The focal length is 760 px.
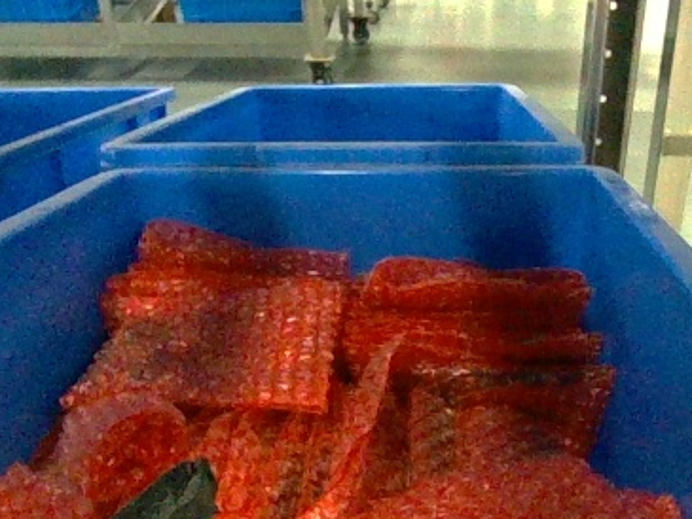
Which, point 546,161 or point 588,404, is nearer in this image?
point 588,404

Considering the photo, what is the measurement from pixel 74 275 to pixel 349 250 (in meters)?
0.175

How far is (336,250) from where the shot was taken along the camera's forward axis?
0.539 m

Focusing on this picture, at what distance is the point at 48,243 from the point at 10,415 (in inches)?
3.87

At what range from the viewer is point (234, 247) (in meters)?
0.507

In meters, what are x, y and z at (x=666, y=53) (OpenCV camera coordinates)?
(0.329, -0.213, 0.758)

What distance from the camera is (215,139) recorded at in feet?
2.626

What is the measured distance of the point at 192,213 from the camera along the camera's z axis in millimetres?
540

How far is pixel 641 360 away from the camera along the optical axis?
1.177 ft

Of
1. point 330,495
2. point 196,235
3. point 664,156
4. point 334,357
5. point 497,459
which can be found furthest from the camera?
point 664,156

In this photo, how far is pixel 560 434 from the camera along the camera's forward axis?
413 millimetres

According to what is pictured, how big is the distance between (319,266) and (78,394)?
167 mm

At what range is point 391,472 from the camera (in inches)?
12.99

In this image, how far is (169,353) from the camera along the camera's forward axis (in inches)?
16.77

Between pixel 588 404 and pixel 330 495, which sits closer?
pixel 330 495

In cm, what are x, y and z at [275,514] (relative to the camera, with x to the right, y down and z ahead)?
(-2.8, 10.5, 31.3)

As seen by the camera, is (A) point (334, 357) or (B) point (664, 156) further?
(B) point (664, 156)

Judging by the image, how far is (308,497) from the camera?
32.5cm

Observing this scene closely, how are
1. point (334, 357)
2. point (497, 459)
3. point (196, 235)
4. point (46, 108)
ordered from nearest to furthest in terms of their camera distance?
point (497, 459) → point (334, 357) → point (196, 235) → point (46, 108)

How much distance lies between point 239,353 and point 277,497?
0.351 ft

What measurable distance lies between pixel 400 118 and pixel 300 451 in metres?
0.690

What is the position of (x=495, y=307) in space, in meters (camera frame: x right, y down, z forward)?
(0.089, 0.029, 0.441)

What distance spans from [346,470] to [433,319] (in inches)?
5.76
